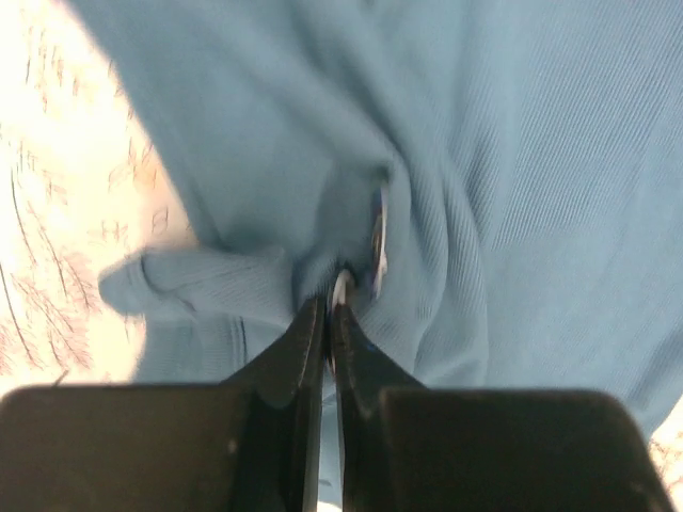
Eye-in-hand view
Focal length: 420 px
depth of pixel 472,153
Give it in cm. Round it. 15 cm
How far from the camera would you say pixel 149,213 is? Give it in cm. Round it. 16 cm
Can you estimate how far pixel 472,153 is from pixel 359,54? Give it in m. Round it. 0.05 m
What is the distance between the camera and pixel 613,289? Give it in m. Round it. 0.18 m
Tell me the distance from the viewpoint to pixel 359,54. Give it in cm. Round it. 13 cm
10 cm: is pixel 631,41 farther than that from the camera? yes
